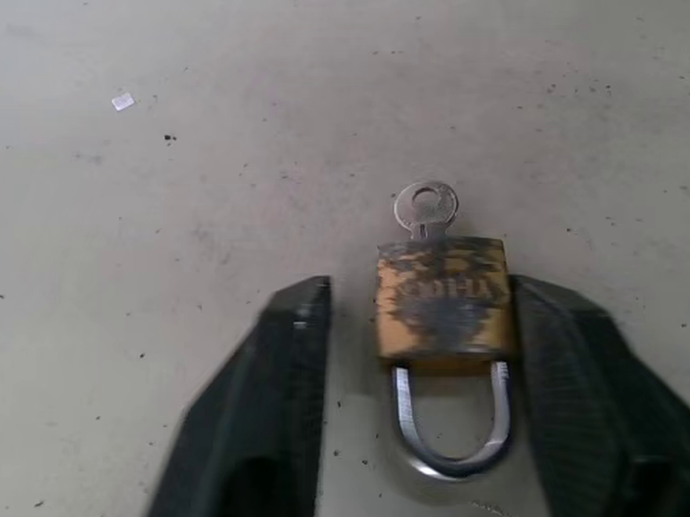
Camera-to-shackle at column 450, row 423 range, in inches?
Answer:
approx. 3.6 inches
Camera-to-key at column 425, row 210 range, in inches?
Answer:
approx. 4.4 inches
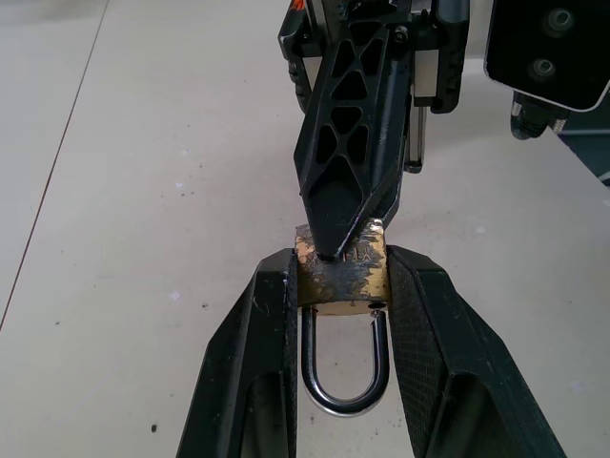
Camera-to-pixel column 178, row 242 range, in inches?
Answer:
approx. 9.3 inches
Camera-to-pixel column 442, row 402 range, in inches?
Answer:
approx. 2.4 inches
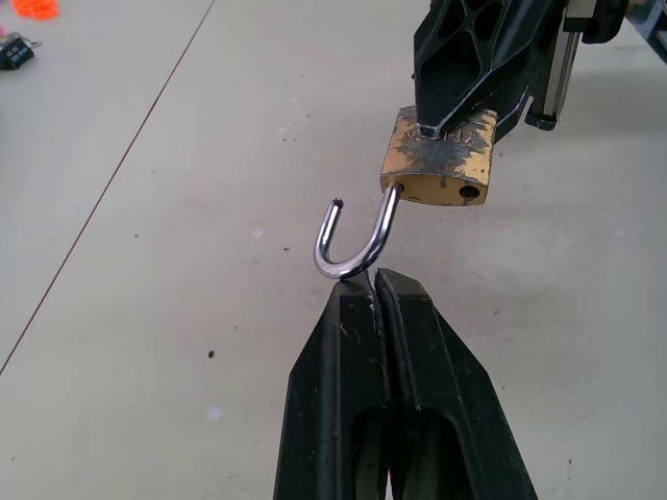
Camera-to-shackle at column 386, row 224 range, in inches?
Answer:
approx. 3.8 inches
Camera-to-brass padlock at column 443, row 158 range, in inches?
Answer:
approx. 3.7 inches
